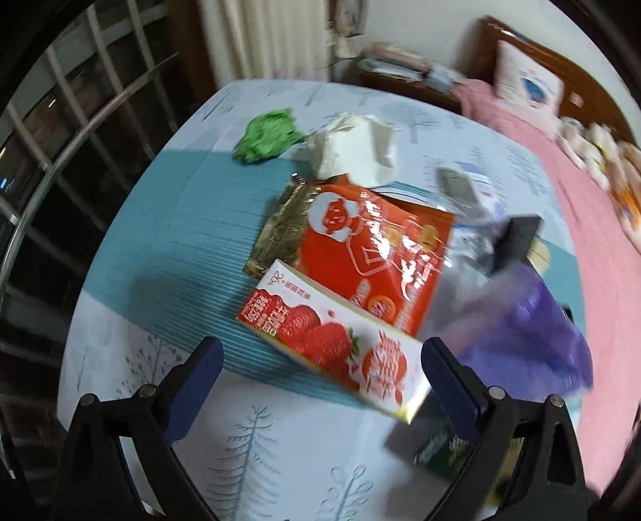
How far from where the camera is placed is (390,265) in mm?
172

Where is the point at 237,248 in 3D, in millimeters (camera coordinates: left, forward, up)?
(75, 214, 20)

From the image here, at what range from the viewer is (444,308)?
0.19m

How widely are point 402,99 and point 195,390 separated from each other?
47.0 cm

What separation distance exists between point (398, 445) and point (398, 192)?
0.780 feet

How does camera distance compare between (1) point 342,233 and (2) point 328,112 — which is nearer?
(1) point 342,233

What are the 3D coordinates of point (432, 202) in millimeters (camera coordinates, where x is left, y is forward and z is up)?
(-121, 239, 74)

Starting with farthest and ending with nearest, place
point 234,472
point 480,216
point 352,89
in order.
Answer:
1. point 352,89
2. point 480,216
3. point 234,472

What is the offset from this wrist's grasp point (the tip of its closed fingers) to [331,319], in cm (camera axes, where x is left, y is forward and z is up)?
(-0.7, 1.8, 0.5)

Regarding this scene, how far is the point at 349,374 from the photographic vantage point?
13.6cm

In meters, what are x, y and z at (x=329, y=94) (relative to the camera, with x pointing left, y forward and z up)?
(-0.017, 0.329, 0.289)

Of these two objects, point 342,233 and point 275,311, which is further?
point 342,233

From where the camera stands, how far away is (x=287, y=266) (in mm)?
163

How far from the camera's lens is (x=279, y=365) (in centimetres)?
17.5

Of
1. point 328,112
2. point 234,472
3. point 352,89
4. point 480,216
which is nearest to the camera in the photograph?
point 234,472

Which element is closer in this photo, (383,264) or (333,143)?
(383,264)

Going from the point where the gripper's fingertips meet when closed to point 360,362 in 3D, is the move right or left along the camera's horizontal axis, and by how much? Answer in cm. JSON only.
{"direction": "right", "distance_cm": 2.5}

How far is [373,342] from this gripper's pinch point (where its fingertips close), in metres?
0.04

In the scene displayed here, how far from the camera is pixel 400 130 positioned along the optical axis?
0.29 meters

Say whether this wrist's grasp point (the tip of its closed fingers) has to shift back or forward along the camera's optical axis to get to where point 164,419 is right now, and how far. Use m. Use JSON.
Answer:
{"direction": "back", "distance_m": 0.075}

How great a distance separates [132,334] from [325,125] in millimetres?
334

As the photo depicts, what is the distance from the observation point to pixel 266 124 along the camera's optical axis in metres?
0.23

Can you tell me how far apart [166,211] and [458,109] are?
105.3 centimetres

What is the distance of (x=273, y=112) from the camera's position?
23.7 centimetres

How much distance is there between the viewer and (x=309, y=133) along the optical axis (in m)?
0.28

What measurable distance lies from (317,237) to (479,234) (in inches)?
5.58

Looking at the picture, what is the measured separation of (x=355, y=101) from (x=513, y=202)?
280mm
